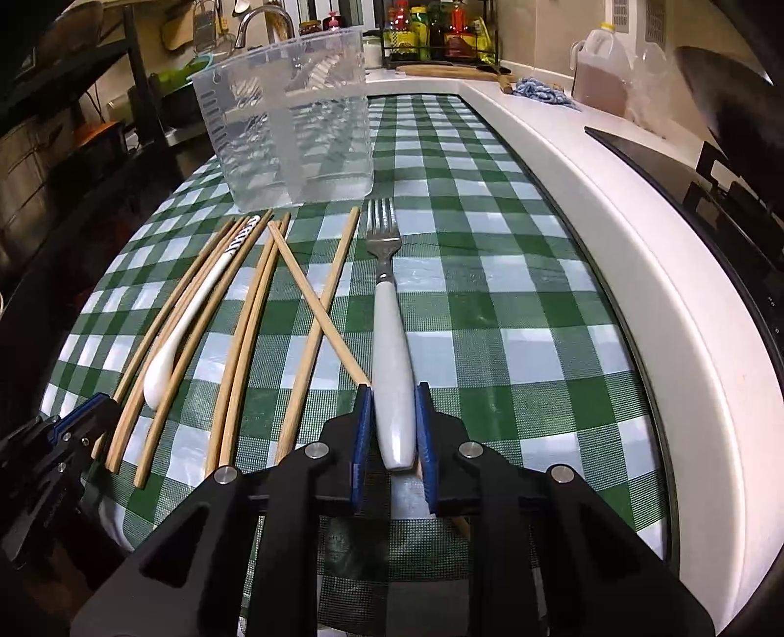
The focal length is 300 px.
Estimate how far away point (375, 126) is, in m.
0.399
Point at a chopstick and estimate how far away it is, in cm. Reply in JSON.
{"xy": [289, 428], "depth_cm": 12.7}
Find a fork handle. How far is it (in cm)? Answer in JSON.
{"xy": [393, 377], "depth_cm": 13.0}
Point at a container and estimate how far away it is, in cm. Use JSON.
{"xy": [284, 109], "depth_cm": 18.8}
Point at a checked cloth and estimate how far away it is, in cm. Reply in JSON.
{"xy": [518, 346], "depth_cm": 14.9}
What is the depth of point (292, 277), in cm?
19.3
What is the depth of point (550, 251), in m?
0.193
